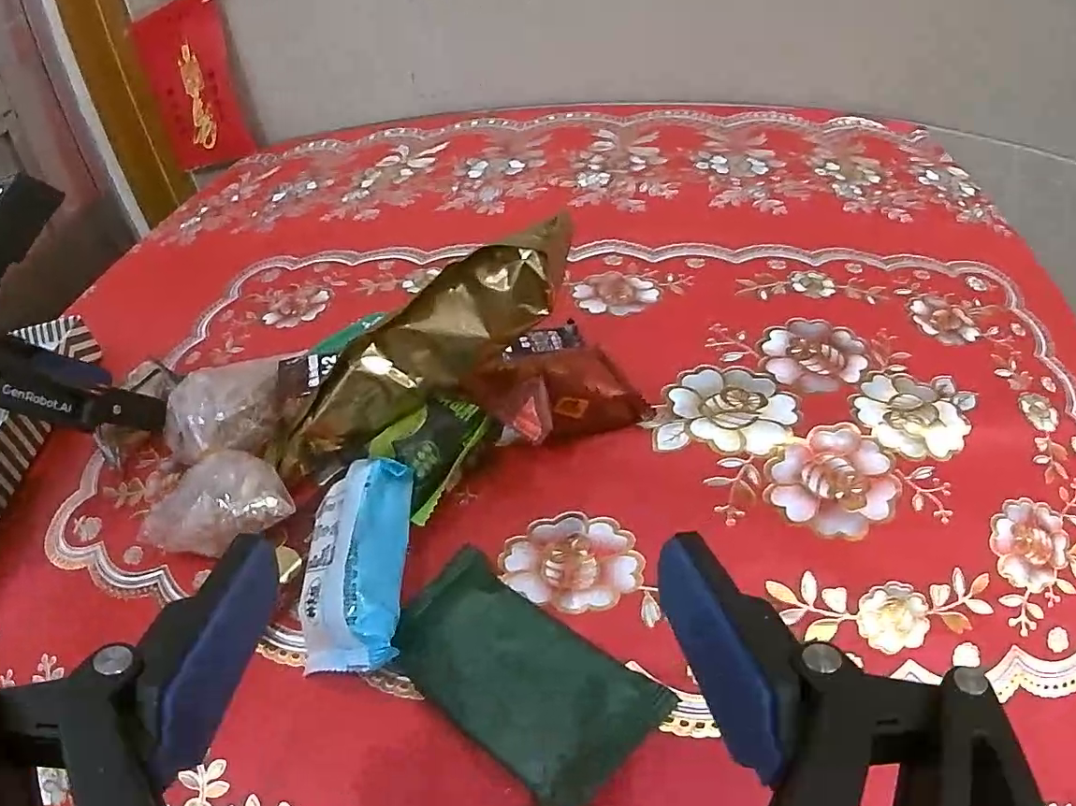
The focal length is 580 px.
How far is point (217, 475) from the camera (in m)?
0.227
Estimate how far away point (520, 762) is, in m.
0.143
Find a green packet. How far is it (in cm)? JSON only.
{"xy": [554, 707], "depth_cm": 15.4}
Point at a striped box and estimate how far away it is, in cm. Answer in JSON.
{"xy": [29, 433], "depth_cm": 30.3}
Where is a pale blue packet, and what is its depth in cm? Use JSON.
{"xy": [356, 555], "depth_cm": 18.2}
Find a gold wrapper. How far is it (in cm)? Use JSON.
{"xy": [497, 289], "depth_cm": 18.7}
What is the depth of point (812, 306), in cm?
27.0
